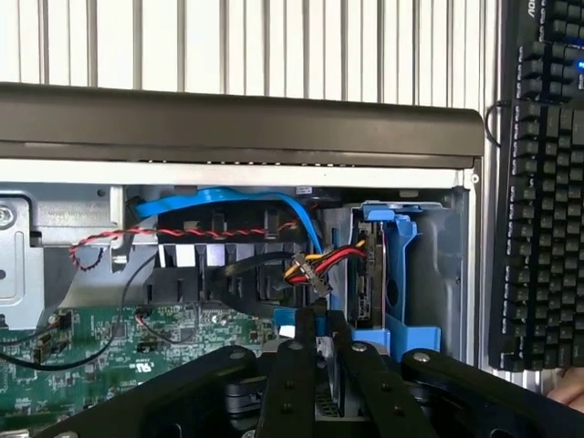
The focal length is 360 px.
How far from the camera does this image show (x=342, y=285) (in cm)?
22.7

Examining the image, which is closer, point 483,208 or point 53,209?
point 53,209

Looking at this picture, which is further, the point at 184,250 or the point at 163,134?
the point at 184,250

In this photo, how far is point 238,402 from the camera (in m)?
0.099

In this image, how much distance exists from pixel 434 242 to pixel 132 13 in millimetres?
339

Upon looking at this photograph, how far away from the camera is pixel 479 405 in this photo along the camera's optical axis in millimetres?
86

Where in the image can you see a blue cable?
(228, 196)

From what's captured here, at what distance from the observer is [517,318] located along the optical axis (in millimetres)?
376

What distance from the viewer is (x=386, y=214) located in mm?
207

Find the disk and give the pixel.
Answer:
(287, 322)

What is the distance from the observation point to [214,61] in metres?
0.352

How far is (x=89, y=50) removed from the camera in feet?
1.084

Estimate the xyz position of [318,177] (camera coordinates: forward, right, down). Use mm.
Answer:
(192, 14, -24)

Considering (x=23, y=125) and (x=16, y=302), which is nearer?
(x=23, y=125)

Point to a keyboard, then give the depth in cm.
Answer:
(539, 182), 37.7 cm

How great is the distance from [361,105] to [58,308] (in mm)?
305

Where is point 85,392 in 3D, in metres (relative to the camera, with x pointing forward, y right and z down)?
(0.315, -0.183, 0.151)

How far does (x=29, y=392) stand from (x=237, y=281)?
0.719 ft

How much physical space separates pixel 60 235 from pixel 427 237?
25.2 centimetres

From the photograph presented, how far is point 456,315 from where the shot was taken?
0.223 metres
